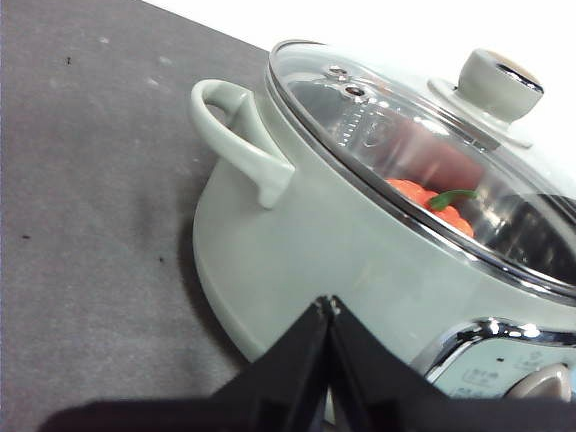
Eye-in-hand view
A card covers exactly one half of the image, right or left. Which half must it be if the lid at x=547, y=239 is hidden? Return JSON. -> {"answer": "right"}
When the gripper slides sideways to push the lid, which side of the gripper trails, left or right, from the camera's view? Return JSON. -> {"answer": "left"}
